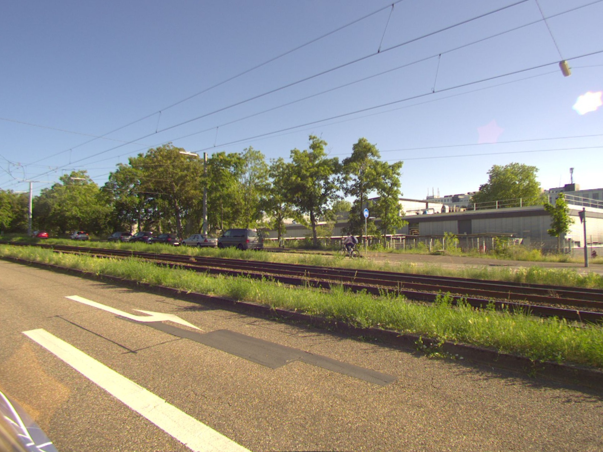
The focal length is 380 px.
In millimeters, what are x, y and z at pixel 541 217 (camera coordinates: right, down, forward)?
(26313, -952, 40539)

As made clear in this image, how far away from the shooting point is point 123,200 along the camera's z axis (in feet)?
181

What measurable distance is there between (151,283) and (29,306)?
2541 mm

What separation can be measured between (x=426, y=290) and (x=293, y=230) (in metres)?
68.7

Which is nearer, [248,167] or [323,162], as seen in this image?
[323,162]

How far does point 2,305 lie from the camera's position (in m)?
7.82

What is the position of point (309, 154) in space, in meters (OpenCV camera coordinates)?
(0.80, -6.63, 35.87)

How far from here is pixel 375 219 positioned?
3289cm

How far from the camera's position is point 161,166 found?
5037 cm

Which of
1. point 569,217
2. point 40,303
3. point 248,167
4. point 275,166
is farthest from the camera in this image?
point 248,167

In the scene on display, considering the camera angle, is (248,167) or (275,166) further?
(248,167)

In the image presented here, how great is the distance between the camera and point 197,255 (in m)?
22.3

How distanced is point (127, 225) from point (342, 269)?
69.5m

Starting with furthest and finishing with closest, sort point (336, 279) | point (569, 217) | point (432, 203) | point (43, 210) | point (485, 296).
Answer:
point (43, 210), point (432, 203), point (569, 217), point (336, 279), point (485, 296)

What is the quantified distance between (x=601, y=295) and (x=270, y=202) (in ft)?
117

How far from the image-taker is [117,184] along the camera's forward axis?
56204 mm

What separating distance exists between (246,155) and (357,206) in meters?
18.9

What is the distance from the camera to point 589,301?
29.0 ft

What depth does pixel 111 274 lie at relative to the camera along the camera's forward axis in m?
11.5

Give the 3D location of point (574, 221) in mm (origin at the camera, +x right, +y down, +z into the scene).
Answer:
(19673, -326, 26545)

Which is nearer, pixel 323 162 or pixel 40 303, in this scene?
pixel 40 303

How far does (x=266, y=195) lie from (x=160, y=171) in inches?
561

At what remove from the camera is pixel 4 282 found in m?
11.6
